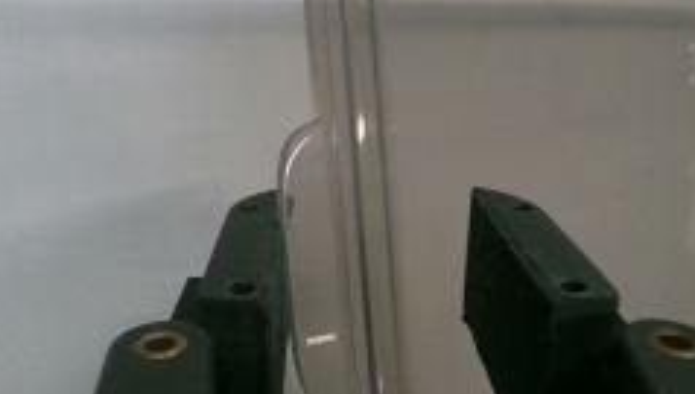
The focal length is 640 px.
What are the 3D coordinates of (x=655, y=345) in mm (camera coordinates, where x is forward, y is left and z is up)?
(68, -32, -16)

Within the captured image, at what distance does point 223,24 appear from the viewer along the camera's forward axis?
153 millimetres

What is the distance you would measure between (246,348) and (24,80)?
0.08m

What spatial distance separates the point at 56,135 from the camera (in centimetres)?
11.9

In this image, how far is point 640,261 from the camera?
7.62 inches

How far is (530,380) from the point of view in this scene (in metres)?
0.08

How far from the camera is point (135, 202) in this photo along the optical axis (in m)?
0.12

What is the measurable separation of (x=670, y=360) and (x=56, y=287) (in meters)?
0.09

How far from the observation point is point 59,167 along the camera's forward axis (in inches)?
4.58

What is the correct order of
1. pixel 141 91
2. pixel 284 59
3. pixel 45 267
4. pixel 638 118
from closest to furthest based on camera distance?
pixel 45 267 → pixel 141 91 → pixel 284 59 → pixel 638 118

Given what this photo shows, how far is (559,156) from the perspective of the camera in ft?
0.64

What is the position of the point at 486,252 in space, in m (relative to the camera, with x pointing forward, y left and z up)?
(0.090, -0.019, -0.008)

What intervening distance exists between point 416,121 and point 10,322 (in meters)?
0.11

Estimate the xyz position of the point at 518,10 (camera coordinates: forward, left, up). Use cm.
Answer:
(22.0, -5.8, 6.4)

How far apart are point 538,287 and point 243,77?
9.6 cm

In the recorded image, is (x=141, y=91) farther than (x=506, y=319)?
Yes

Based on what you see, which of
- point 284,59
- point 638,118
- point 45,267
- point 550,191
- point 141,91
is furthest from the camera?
point 638,118

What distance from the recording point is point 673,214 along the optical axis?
209 millimetres

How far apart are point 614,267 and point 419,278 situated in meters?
0.07

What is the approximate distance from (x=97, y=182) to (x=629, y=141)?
6.73 inches

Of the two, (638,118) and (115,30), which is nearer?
(115,30)

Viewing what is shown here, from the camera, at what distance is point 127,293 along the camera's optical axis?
0.363ft

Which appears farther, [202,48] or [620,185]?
[620,185]
